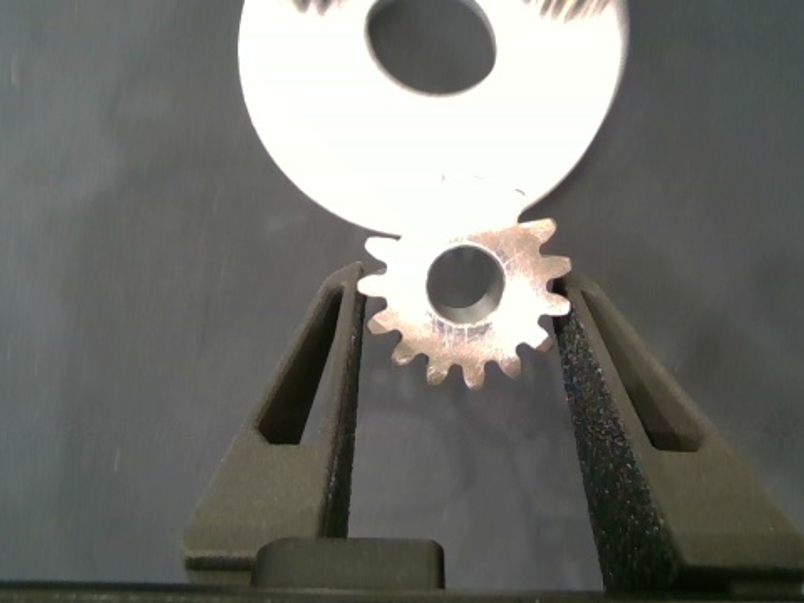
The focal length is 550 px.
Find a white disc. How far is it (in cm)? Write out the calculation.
Location: (369, 139)
Edge pixels: (252, 117), (603, 117)
Span in the image = 603 − 252 = 351 px
True span ≈ 12.7 cm
Distance from the camera = focal length × true span / span in the image = 550 × 12.7 / 351 = 19.9 cm
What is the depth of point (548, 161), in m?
0.195
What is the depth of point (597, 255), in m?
0.204
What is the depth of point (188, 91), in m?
0.199
